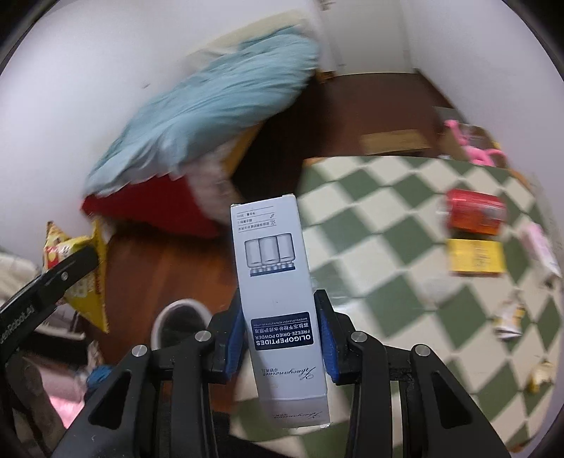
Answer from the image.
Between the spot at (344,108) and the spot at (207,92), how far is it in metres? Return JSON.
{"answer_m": 1.029}
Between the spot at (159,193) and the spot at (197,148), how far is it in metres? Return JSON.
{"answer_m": 0.391}
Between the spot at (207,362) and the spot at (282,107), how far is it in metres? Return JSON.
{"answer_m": 0.973}
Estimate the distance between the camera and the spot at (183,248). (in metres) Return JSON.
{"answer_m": 1.149}
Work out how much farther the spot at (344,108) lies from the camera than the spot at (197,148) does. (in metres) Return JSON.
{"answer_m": 0.845}
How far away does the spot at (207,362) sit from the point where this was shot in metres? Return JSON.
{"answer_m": 0.065}
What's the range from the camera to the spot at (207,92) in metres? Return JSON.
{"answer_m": 0.964}
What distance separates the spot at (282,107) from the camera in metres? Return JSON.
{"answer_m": 0.816}
